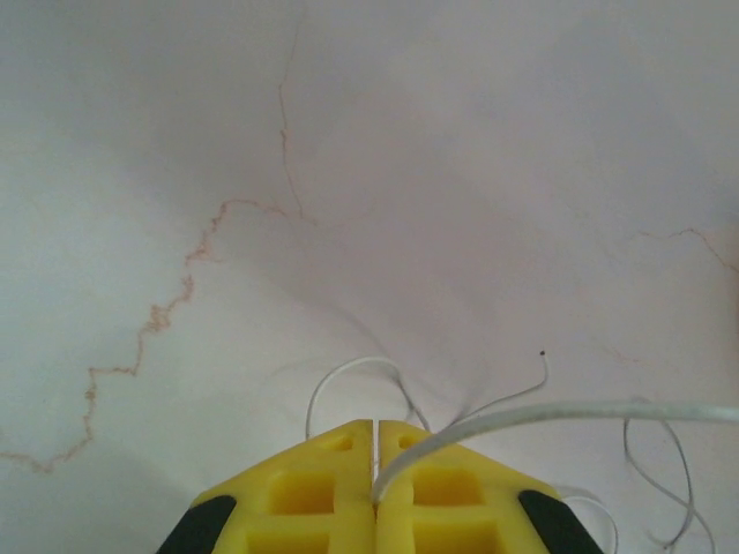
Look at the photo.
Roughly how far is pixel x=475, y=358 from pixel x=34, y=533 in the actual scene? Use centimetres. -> around 14.3cm
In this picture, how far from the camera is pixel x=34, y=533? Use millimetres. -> around 107mm
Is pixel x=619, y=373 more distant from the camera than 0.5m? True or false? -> false
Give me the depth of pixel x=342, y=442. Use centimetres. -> around 8.1cm
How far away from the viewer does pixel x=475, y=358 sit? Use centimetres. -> around 17.7cm
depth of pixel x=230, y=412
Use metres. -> around 0.132m
